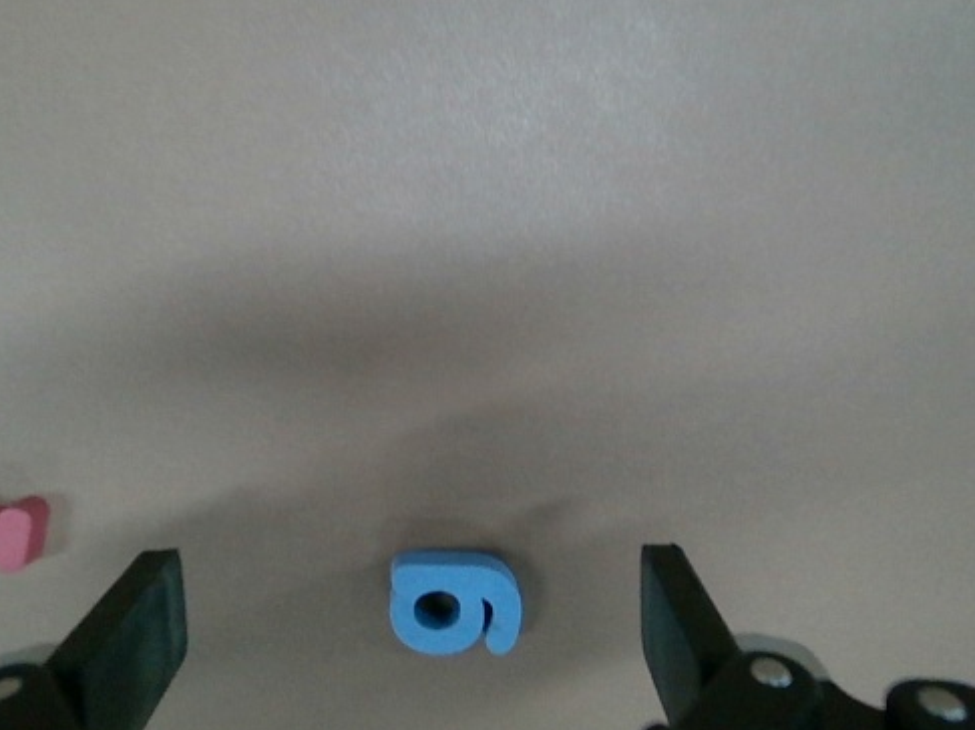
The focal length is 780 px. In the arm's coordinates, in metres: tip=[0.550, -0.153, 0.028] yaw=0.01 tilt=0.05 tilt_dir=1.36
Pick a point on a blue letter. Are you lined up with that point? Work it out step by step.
Blue letter: at (455, 602)
Going straight down, the gripper lands at: (419, 501)
Offset right in the image ≈ 0.009 m
Offset up in the image ≈ -0.027 m
Image right, in the arm's axes = (cos(yaw), sin(yaw)) = (cos(0.01), sin(0.01)) = (1.000, 0.010)
Image up, in the arm's axes = (-sin(yaw), cos(yaw)) = (-0.010, 1.000)
Move = offset right × image right + offset up × image up = 0.009 × (1.000, 0.010) + (-0.027) × (-0.010, 1.000) = (0.009, -0.027) m
Target = tip + move = (0.550, -0.153) + (0.009, -0.027) = (0.559, -0.180) m
Distance to move = √(0.009² + (-0.027)²) = 0.028 m
Lined up (within 0.02 m)? 0.028 ≥ 0.02, so no
